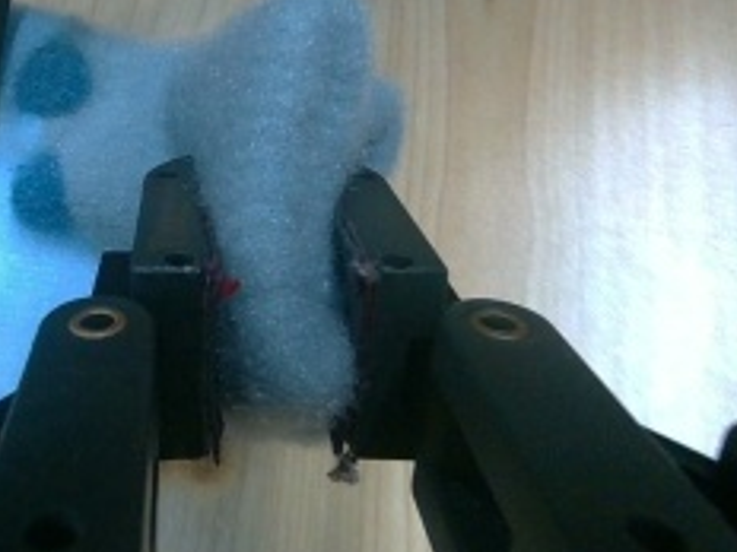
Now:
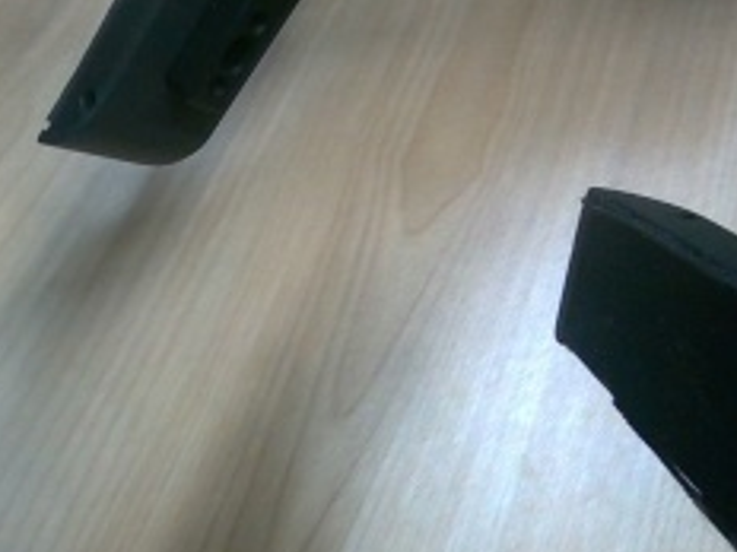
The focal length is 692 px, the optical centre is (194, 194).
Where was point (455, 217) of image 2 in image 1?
hidden
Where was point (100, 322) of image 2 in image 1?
out of view
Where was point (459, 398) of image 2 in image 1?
out of view
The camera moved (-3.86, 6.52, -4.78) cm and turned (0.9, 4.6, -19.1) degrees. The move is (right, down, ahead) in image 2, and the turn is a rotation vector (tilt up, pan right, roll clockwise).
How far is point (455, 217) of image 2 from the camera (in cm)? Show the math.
In image 1: hidden, so can't triangulate
Estimated depth ≈ 20.7 cm
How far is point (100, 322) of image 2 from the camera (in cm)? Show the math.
In image 1: out of view, so can't triangulate
Estimated depth ≈ 19.8 cm
